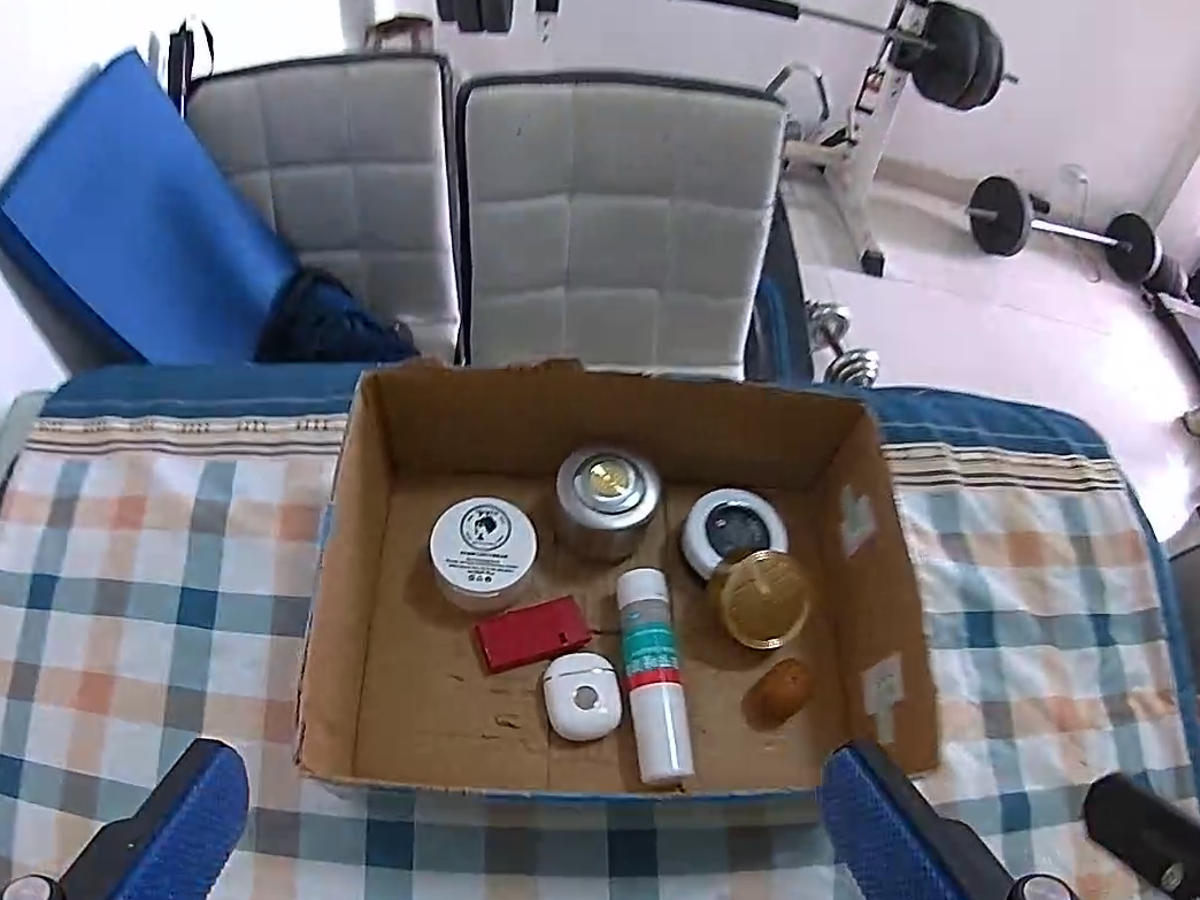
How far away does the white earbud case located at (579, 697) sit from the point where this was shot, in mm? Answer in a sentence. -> The distance from the camera to the white earbud case located at (579, 697) is 426 millimeters.
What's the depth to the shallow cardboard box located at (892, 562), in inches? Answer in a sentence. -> Looking through the camera, the shallow cardboard box located at (892, 562) is about 15.6 inches away.
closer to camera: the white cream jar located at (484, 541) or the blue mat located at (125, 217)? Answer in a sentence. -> Of the white cream jar located at (484, 541) and the blue mat located at (125, 217), the shallower in depth is the white cream jar.
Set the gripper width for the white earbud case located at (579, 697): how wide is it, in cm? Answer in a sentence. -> The white earbud case located at (579, 697) is approximately 4.7 centimeters in width.
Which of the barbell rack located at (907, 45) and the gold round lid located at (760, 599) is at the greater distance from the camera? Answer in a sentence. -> For the barbell rack located at (907, 45) versus the gold round lid located at (760, 599), the deeper object is the barbell rack.
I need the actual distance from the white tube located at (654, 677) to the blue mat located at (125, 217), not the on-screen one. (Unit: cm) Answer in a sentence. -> The estimated distance from the blue mat located at (125, 217) to the white tube located at (654, 677) is 74.6 centimeters.
